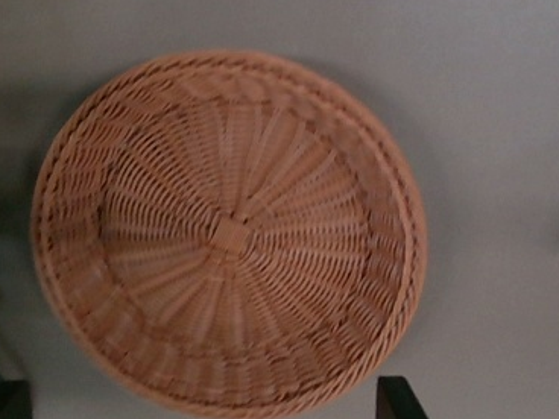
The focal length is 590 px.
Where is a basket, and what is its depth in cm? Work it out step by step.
Location: (228, 226)
Endpoints: (32, 235), (426, 235)
Span in the image = 426 - 32 = 394 px
Real span: about 29.0 cm
Depth = focal length * real span / span in the image = 590 * 29.0 / 394 = 43.4 cm
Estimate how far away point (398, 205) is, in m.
0.414
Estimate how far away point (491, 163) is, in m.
0.456
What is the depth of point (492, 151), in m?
0.454
